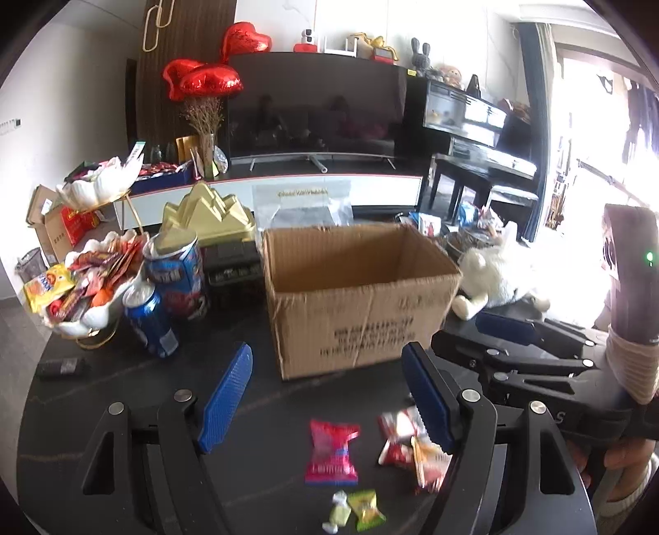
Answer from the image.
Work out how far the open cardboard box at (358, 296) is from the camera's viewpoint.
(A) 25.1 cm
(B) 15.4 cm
A
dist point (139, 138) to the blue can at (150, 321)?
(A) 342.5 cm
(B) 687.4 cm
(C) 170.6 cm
C
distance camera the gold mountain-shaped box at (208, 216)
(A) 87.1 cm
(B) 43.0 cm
B
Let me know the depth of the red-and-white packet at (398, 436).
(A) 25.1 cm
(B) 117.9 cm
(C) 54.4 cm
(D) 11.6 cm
A
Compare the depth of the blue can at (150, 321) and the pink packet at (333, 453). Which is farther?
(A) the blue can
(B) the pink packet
A
